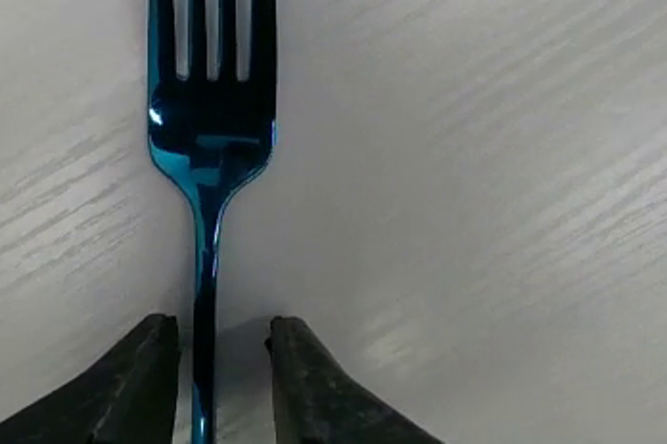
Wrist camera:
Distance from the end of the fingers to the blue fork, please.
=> ~4.2 centimeters
